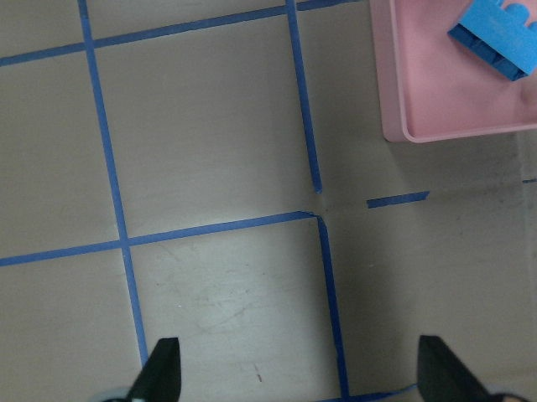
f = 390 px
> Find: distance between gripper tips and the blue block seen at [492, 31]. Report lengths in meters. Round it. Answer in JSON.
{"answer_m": 0.41}
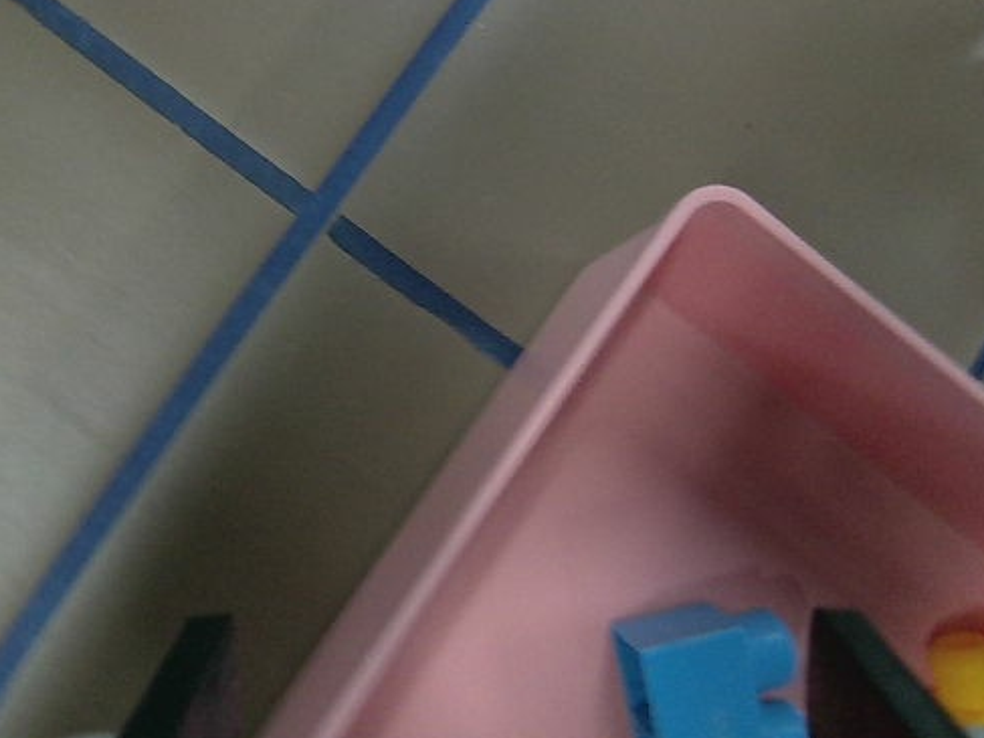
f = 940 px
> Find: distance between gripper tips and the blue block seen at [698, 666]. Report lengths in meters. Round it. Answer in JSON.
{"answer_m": 0.18}
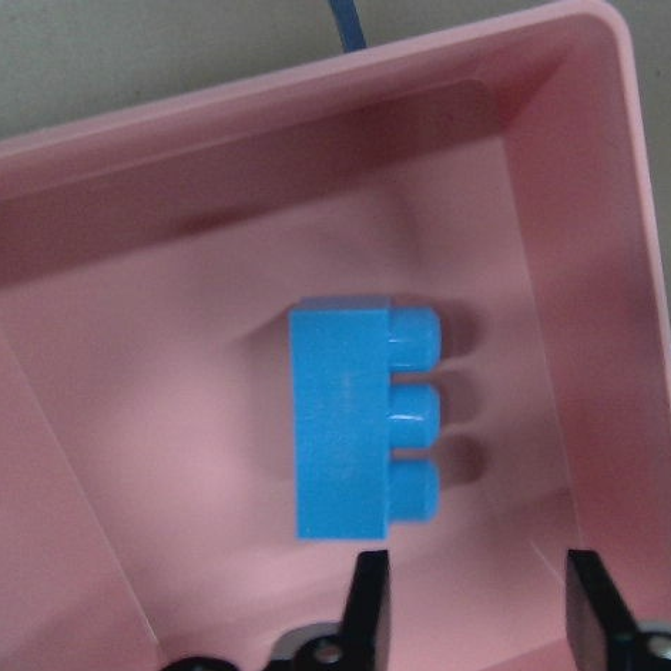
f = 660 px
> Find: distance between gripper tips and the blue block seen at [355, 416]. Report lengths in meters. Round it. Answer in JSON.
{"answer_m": 0.12}
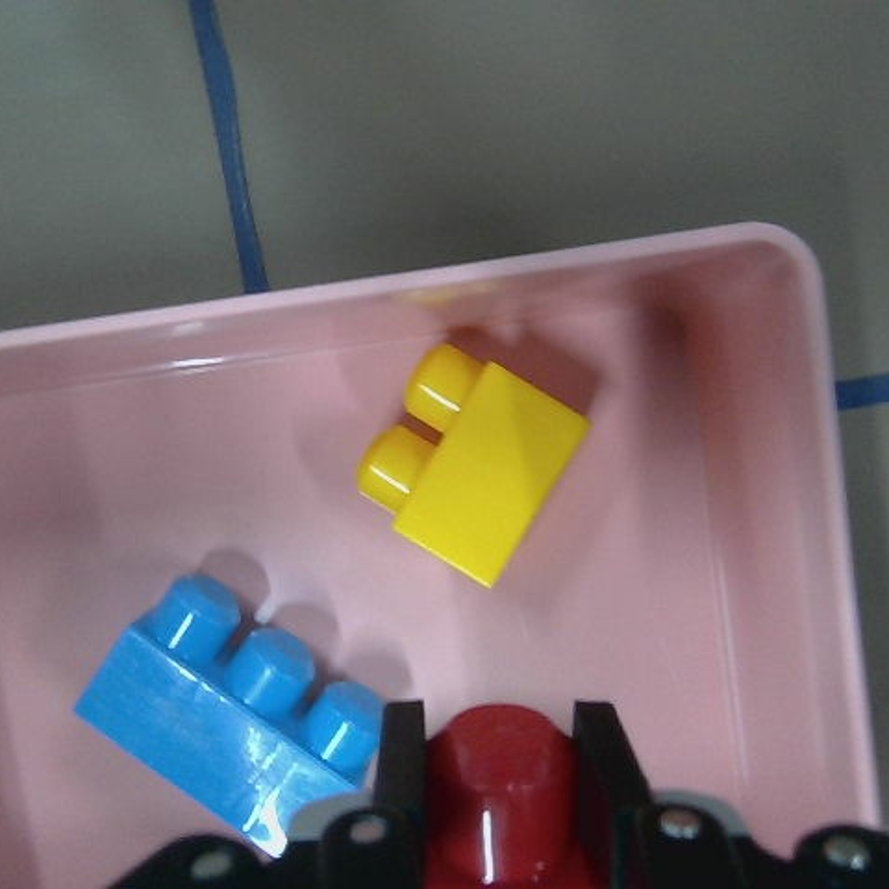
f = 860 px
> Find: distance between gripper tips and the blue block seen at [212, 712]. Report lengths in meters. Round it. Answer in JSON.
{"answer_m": 0.16}
